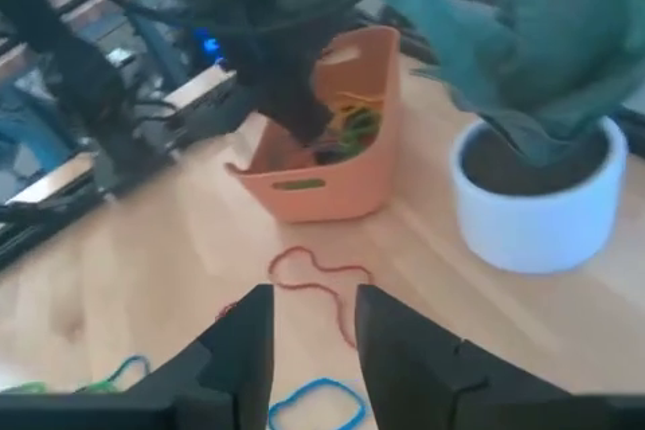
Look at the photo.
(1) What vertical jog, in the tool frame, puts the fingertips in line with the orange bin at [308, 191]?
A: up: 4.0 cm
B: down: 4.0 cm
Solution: B
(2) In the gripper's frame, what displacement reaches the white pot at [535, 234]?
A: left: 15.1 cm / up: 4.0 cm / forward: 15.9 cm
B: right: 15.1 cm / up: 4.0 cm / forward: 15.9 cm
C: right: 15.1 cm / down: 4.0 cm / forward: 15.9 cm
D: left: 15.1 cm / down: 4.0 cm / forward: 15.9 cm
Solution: C
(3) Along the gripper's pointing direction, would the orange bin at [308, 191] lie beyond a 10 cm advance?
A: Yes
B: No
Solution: A
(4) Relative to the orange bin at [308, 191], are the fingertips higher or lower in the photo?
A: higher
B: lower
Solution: B
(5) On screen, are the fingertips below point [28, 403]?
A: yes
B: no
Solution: B
